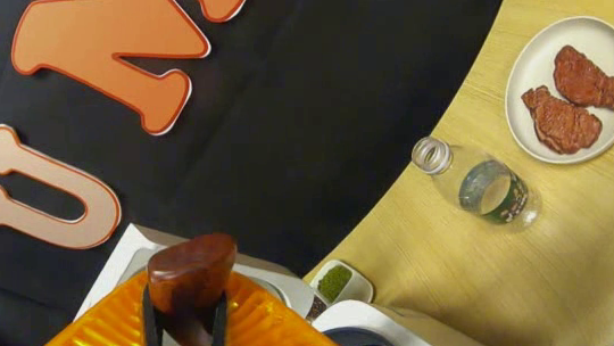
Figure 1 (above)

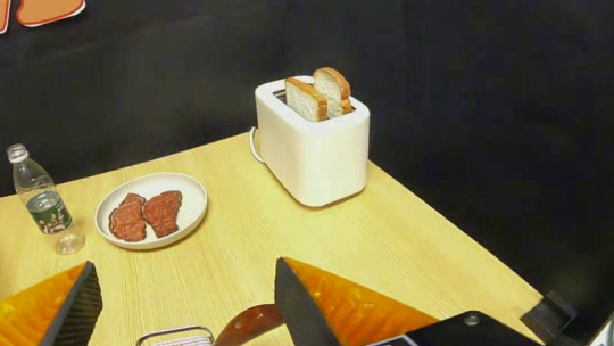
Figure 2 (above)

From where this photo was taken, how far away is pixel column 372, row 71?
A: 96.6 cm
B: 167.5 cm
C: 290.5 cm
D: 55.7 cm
A
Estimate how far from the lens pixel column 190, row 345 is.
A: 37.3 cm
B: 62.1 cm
A
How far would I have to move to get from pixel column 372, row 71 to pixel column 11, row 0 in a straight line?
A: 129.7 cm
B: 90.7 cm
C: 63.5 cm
B
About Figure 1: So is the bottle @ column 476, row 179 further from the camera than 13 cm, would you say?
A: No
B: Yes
B
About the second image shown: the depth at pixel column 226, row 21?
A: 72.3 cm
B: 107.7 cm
A
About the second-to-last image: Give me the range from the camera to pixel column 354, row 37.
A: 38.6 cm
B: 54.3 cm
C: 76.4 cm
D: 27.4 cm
B
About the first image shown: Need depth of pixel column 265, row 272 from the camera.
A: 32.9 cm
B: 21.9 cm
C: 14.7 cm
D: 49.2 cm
A
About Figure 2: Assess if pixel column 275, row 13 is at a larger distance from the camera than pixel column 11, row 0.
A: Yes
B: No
A
